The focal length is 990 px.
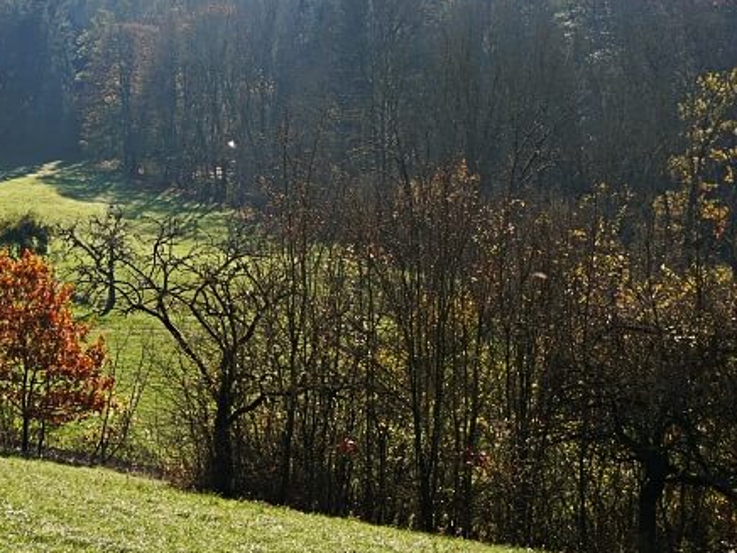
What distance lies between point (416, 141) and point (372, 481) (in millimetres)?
42488

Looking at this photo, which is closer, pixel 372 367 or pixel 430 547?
pixel 430 547

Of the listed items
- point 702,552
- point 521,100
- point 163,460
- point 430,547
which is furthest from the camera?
point 521,100

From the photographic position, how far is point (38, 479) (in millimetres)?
22756

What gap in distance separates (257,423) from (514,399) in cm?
775

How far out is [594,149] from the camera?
67.1 metres

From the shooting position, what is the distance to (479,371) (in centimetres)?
3184

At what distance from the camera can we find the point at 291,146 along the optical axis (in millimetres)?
67985

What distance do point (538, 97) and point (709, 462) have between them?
43.2 metres

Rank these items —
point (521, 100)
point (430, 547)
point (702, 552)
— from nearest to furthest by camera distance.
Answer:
1. point (430, 547)
2. point (702, 552)
3. point (521, 100)

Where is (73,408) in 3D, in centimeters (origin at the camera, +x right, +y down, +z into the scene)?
(-1027, 464, 3383)

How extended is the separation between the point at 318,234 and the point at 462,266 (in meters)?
4.87

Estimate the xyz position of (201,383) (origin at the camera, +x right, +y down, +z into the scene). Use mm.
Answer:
(-5275, 3363, 31179)

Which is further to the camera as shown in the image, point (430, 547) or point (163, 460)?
point (163, 460)

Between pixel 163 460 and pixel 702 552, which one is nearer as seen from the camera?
pixel 702 552

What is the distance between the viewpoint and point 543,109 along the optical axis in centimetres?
6720

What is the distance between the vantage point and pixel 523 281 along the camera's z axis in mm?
32283

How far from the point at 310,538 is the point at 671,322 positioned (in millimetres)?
13176

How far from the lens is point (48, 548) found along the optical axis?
15165 millimetres

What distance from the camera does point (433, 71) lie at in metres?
73.5

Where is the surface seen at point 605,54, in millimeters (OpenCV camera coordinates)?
(18525, -17701, 81192)

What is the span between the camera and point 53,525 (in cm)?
1689

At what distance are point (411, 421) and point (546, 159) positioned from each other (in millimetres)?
38891
